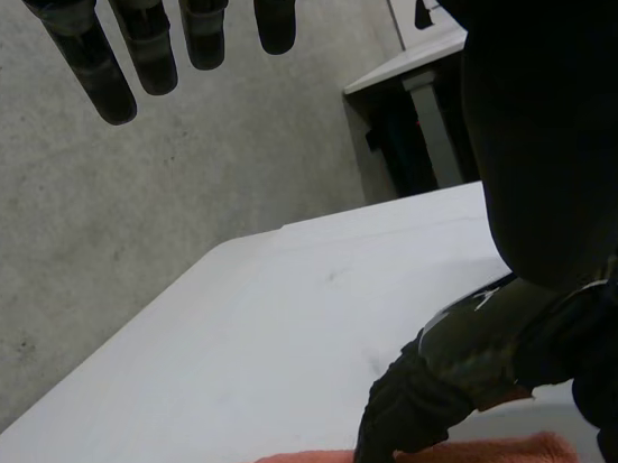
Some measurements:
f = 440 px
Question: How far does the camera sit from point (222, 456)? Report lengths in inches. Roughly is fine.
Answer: 14 inches

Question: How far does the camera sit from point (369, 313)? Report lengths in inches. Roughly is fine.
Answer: 19 inches

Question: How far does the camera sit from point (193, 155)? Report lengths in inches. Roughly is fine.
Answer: 38 inches

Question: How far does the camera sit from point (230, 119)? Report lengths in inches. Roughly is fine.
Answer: 43 inches

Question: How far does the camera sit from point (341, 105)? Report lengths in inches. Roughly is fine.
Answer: 67 inches

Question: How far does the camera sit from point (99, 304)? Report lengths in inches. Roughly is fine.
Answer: 28 inches

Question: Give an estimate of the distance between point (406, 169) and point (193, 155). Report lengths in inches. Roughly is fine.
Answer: 50 inches

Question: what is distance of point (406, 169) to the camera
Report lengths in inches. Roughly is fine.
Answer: 79 inches

